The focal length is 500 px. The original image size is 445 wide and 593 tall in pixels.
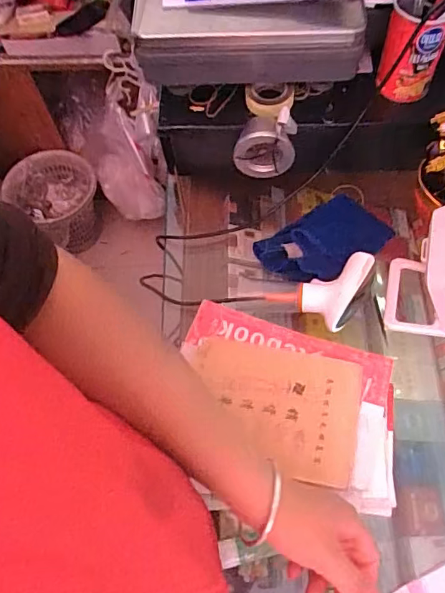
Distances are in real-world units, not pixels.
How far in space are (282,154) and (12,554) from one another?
0.515 meters

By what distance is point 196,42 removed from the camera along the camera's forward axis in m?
0.547

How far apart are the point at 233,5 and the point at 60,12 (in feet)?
3.170

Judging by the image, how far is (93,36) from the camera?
1260mm

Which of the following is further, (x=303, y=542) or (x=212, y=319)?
(x=212, y=319)

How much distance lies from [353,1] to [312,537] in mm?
561

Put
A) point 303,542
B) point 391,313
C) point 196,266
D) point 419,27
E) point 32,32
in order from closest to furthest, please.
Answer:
point 303,542
point 419,27
point 391,313
point 196,266
point 32,32

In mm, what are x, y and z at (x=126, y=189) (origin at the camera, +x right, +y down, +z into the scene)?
(-299, -337, 1582)

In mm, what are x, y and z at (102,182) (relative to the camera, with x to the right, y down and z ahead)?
(-376, -359, 1599)

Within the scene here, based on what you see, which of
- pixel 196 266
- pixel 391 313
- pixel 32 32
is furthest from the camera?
pixel 32 32

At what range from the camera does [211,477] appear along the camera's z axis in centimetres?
37.1

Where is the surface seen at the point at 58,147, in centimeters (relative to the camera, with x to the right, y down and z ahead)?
(-50.6, -46.0, 157.8)

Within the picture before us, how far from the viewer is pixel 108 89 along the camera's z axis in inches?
53.57

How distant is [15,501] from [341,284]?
0.447 m

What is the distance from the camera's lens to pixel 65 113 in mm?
1648

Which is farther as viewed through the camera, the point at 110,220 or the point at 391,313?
the point at 110,220

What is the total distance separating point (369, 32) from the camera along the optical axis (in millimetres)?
599

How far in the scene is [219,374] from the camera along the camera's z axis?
53.0cm

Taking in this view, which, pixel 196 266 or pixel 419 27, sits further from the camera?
pixel 196 266

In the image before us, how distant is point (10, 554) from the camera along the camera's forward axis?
156 millimetres

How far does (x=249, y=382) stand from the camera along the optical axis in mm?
523

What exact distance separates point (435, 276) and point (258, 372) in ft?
0.667

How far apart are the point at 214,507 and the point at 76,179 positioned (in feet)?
4.604
